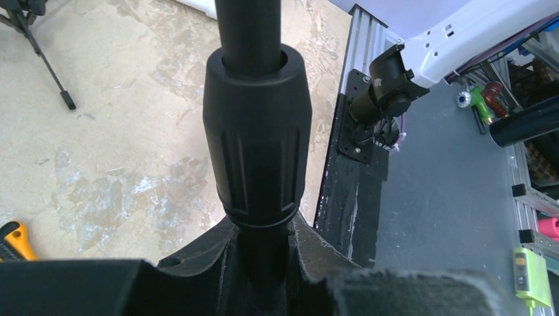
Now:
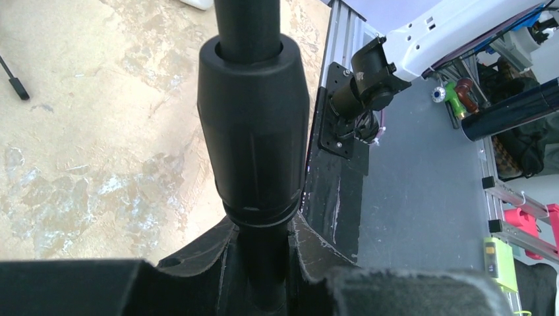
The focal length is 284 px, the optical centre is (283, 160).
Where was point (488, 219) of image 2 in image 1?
[519, 229]
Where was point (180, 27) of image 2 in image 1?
[206, 40]
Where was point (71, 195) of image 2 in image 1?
[108, 194]
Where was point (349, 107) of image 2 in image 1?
[368, 113]
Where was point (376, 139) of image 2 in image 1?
[396, 145]
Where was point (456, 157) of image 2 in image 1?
[483, 163]
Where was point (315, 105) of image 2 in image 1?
[334, 111]
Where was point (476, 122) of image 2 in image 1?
[506, 127]
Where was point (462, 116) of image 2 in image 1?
[489, 121]
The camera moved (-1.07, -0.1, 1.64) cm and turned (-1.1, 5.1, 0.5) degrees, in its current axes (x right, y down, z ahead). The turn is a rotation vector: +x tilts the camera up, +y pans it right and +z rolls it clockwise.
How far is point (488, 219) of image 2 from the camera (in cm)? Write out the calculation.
Match in image 1: (519, 229)
Lens distortion: small
With the camera's turn undone = (519, 229) rotated by (1.1, -5.1, -0.5) degrees = (479, 217)
Disparity in x = 479 - 488 = -9 px, too small to triangulate
Depth by eye ≈ 67.5 cm
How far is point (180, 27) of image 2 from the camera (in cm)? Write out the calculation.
Match in image 1: (206, 40)
Lens distortion: small
With the camera's turn undone = (206, 40) rotated by (1.1, -5.1, -0.5) degrees = (176, 31)
Disparity in x = 176 - 180 = -4 px, too small to triangulate
Depth by eye ≈ 42.5 cm
